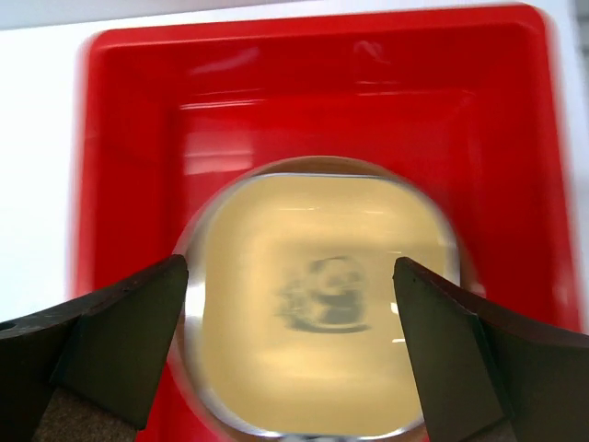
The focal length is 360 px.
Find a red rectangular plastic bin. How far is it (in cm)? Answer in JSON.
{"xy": [433, 96], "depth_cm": 28.5}
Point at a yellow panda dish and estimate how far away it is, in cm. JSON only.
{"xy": [299, 350], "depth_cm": 21.5}
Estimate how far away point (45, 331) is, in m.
0.071
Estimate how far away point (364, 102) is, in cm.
28.9
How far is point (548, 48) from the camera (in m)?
0.214
